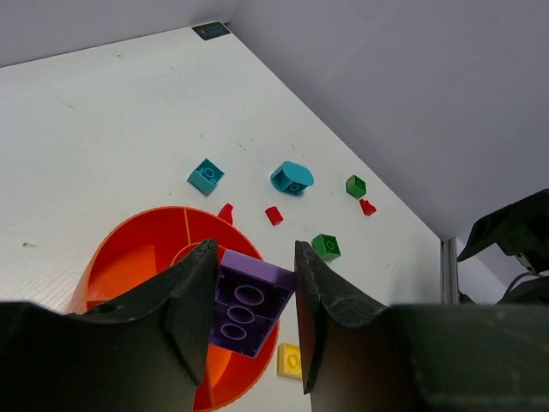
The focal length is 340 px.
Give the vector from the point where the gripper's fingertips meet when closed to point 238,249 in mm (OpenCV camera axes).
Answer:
(-21, 19, 151)

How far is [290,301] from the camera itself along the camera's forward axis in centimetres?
42.0

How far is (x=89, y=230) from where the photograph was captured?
1.040 ft

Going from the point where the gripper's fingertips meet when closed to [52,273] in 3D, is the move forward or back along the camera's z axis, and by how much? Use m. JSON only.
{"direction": "forward", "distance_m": 0.131}

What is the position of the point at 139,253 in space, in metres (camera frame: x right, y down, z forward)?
(-0.116, 0.040, 0.304)

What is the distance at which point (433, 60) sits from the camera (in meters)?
0.66

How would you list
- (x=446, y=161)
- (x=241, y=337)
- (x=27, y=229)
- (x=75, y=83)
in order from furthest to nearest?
(x=446, y=161), (x=75, y=83), (x=27, y=229), (x=241, y=337)

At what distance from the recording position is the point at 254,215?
18.12 inches

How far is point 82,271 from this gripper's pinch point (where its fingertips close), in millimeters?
218

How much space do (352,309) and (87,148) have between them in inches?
14.51

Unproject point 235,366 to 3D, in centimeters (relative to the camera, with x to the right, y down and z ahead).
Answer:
(-2.7, 13.0, 27.8)

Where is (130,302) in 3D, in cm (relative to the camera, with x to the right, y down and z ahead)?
(-3.2, 2.2, 7.8)

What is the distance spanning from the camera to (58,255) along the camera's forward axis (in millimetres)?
290

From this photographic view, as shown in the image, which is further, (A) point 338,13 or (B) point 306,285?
(A) point 338,13

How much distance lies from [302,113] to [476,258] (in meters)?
0.58

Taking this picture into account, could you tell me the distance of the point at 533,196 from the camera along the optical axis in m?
0.38

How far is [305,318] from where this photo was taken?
100mm

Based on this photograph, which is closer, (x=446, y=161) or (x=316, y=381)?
(x=316, y=381)

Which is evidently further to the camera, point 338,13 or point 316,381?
point 338,13

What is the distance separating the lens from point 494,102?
656 millimetres

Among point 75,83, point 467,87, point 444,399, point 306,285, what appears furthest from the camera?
point 467,87

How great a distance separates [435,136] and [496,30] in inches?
8.42

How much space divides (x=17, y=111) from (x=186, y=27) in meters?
0.37

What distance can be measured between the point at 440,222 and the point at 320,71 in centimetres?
46.6

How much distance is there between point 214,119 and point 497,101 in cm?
55.5

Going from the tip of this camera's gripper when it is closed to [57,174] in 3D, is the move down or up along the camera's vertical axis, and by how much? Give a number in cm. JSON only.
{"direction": "up", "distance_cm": 5.1}

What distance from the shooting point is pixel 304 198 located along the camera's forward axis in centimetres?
55.1
